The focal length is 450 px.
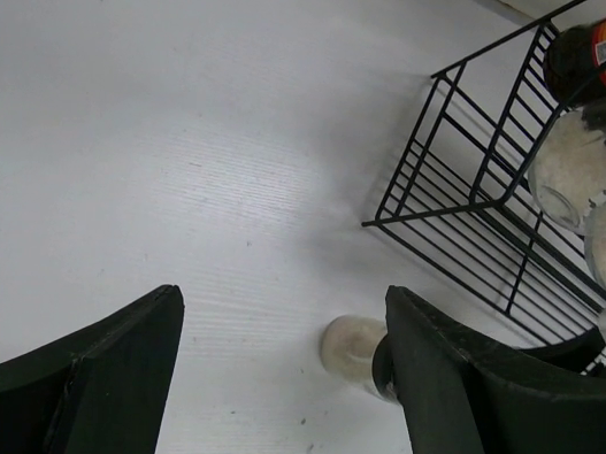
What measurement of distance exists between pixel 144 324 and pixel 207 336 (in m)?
0.283

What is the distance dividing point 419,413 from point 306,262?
321mm

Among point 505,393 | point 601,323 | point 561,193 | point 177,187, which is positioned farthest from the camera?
point 177,187

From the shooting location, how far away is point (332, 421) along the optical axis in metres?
0.428

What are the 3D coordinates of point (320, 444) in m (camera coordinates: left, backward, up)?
(-0.016, -0.420, -0.208)

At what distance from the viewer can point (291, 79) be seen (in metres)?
0.433

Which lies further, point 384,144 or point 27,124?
point 384,144

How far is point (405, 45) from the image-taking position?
0.499m

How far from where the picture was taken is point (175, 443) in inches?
14.28

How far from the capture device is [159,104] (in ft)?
1.238

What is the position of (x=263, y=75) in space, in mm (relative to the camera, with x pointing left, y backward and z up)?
(36, -421, 140)

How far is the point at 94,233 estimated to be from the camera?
0.349m

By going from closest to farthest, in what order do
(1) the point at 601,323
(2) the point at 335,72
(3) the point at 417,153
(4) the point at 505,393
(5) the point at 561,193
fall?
(4) the point at 505,393 < (1) the point at 601,323 < (5) the point at 561,193 < (2) the point at 335,72 < (3) the point at 417,153

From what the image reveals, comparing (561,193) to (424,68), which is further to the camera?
(424,68)

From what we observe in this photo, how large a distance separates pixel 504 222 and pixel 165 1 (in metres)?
0.435

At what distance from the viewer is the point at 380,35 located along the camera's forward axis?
48.4 cm

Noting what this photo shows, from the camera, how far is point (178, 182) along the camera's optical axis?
1.246 feet

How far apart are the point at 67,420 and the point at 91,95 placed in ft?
1.105

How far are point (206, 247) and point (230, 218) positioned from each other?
3.3cm

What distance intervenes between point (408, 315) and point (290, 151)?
32.7 centimetres

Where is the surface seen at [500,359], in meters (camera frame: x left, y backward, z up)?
(-0.037, -0.083, -0.025)

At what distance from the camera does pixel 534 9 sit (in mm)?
603

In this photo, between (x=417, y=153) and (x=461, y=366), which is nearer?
(x=461, y=366)
